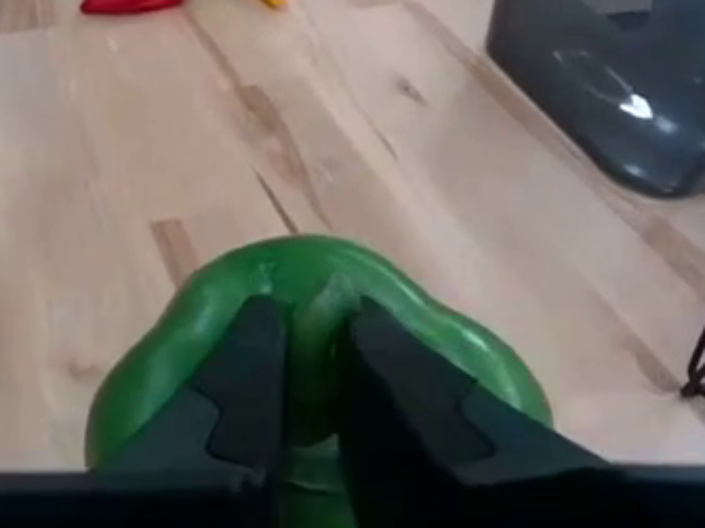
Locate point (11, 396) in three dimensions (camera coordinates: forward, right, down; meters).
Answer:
(0.173, -0.090, 0.035)

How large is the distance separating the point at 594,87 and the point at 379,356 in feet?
0.740

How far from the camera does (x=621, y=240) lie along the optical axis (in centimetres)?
26.0

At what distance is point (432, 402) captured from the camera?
74mm

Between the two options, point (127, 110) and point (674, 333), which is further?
point (127, 110)

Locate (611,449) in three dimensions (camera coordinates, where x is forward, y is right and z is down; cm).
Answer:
(20.2, 6.9, 5.0)

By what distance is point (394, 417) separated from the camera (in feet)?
0.242

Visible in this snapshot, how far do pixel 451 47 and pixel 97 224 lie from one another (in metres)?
0.194

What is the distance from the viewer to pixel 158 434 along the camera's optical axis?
0.208 ft

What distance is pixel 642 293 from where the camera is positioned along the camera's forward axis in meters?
0.244

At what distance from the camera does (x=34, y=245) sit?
0.674ft

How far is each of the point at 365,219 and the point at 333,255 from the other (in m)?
0.117

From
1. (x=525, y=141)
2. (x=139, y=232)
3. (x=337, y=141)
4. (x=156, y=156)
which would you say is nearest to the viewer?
(x=139, y=232)

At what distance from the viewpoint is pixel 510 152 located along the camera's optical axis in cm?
28.2

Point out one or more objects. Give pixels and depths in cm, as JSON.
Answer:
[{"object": "green bell pepper", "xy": [312, 360], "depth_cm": 10.3}, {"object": "stem hollow", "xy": [312, 276], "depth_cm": 12.3}]

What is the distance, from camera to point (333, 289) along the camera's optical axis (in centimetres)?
11.5

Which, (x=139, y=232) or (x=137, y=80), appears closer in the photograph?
(x=139, y=232)

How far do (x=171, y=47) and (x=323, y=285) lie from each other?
0.688 ft
